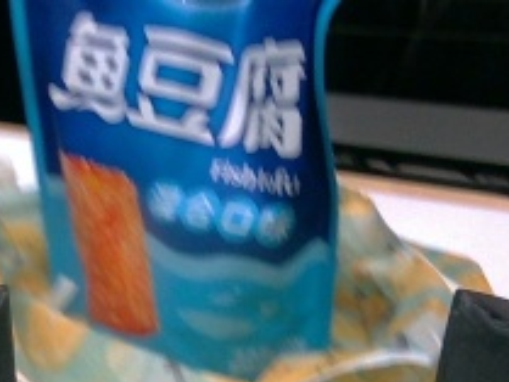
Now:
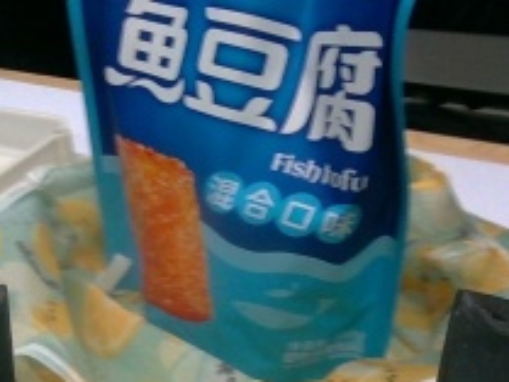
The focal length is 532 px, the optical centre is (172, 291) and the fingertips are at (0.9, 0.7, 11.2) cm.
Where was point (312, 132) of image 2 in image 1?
[248, 143]
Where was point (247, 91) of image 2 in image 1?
[186, 107]
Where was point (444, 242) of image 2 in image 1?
[374, 258]
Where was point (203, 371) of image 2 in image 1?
[151, 370]
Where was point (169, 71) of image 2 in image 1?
[112, 90]
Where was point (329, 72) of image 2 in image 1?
[260, 83]
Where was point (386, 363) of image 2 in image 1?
[326, 353]
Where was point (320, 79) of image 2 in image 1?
[251, 91]
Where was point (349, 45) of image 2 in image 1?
[276, 56]
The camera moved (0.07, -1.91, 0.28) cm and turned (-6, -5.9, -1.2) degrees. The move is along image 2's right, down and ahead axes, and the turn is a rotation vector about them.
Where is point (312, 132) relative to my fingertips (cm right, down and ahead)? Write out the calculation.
Same point in image 1: (248, 143)
Lens distortion: small
Without the rotation = (248, 143) rotated by (6, 5.9, 1.2) degrees = (313, 79)
Disparity in y = 79 - 132 = -53 px
Pixels from centre = 79 - 291 = -212 px
Depth = (focal length * move down - pixels from centre * move ahead) / disparity = (532 * (-1.91) - (-212) * 0.28) / (-53) = (-1016.12 - (-59.36)) / (-53) = -956.76 / (-53) = 18.1 cm
Right of the camera = (x - centre x) * depth / focal length = (312 - 172) * 18.1 / 532 = 4.8 cm
Down from the camera = (y - centre y) * depth / focal length = (132 - 291) * 18.1 / 532 = -5.4 cm
Offset = (right, down, depth) - fingertips = (4.8, -5.4, 18.1) - (0.9, 0.7, 11.2) = (3.9, -6.1, 6.9) cm
If I closed now, would that point be between the fingertips? no
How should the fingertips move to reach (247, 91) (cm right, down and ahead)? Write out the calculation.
Same point in image 1: (186, 107)
Lens distortion: small
Without the rotation = (186, 107) rotated by (6, 5.9, 1.2) degrees = (248, 41)
Disparity in y = 41 - 91 = -50 px
Pixels from centre = 41 - 291 = -250 px
Depth = (focal length * move down - pixels from centre * move ahead) / disparity = (532 * (-1.91) - (-250) * 0.28) / (-50) = (-1016.12 - (-70)) / (-50) = -946.12 / (-50) = 18.9 cm
Right of the camera = (x - centre x) * depth / focal length = (247 - 172) * 18.9 / 532 = 2.7 cm
Down from the camera = (y - centre y) * depth / focal length = (91 - 291) * 18.9 / 532 = -7.1 cm
Offset = (right, down, depth) - fingertips = (2.7, -7.1, 18.9) - (0.9, 0.7, 11.2) = (1.8, -7.8, 7.7) cm
If I closed now, would that point be between the fingertips? no
